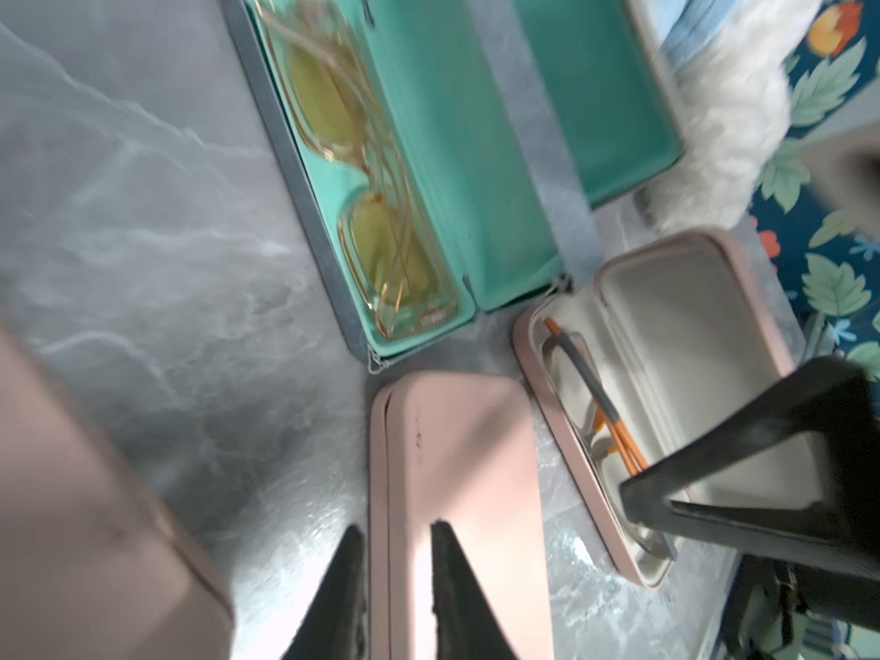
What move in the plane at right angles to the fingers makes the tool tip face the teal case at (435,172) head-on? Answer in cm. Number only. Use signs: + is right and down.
[1.2, -7.2]

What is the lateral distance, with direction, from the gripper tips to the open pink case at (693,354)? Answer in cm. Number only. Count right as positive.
15.6

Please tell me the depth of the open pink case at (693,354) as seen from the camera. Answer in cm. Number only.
20.3

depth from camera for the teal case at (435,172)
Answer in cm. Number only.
16.7

